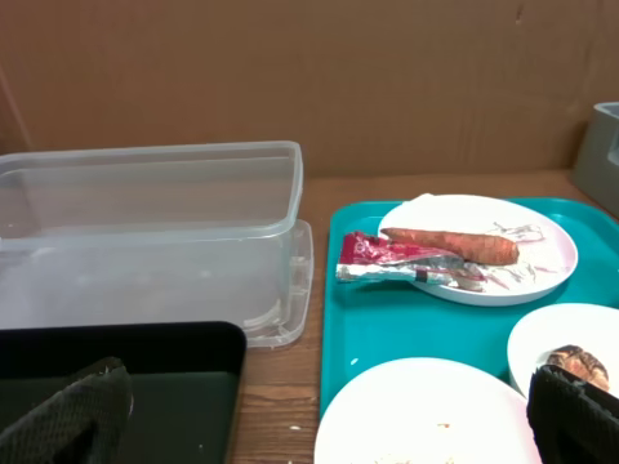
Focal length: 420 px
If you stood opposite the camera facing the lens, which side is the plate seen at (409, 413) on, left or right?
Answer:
left
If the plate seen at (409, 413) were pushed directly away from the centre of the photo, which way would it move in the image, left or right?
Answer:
right
